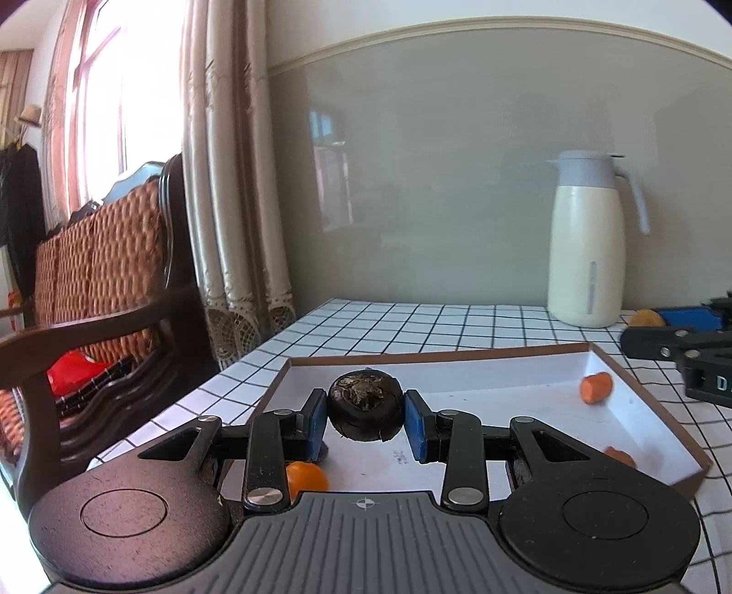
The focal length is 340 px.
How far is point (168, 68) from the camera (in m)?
0.846
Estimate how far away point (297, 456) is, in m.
0.102
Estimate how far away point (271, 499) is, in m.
0.061
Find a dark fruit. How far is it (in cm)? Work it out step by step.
Position in the image: (367, 399)
Edge pixels: (365, 369), (365, 441)
Apparent size = 441 - 369 = 72 px
Real size: about 3.3 cm
Distance = focal length * real size / apparent size = 340 * 3.3 / 72 = 15.6 cm
